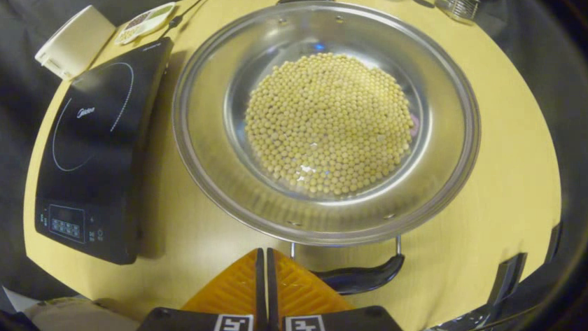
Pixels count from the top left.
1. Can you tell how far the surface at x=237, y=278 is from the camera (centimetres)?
10.2 centimetres
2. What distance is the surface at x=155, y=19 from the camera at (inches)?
13.5 inches
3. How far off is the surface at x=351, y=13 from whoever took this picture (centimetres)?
20.1 centimetres
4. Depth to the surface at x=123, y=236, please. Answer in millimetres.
166 millimetres
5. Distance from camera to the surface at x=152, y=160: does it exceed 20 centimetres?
yes
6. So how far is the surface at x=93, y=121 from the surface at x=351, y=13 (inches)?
14.3 inches
